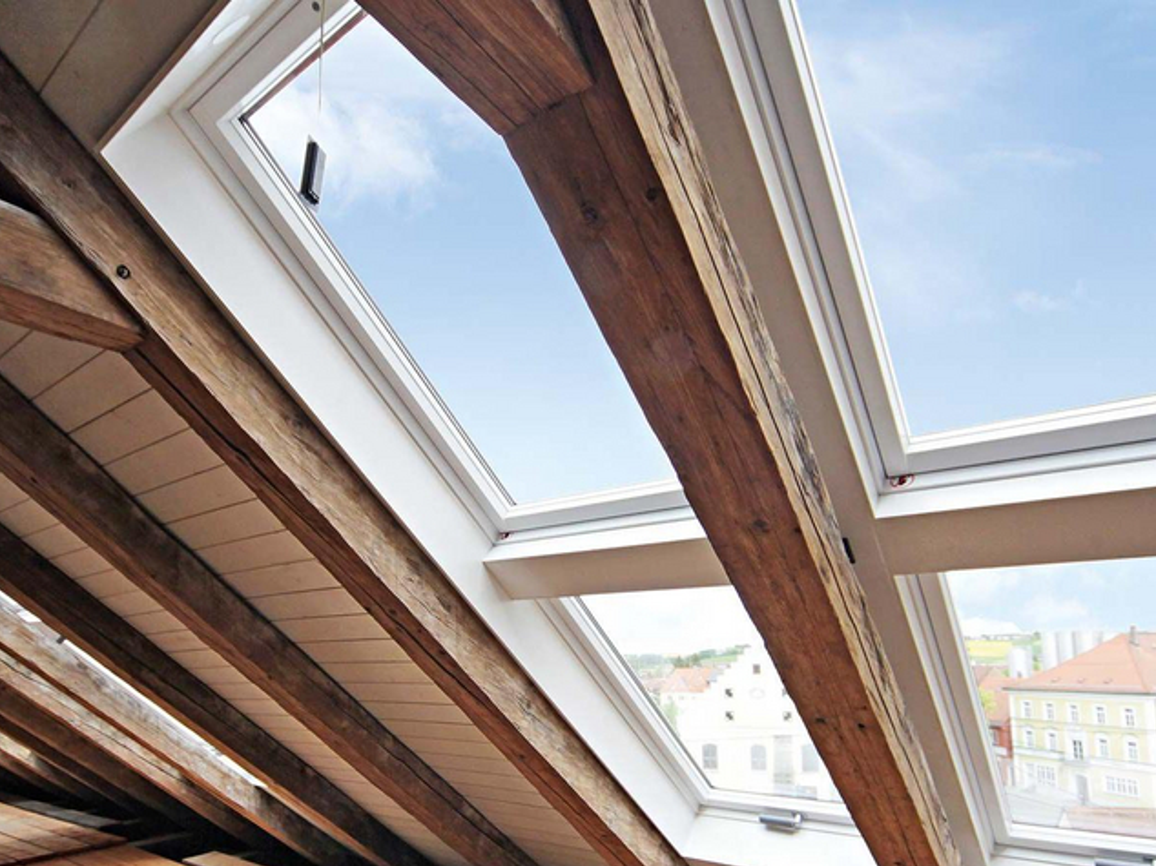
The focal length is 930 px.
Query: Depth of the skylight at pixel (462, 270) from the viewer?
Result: 211 centimetres
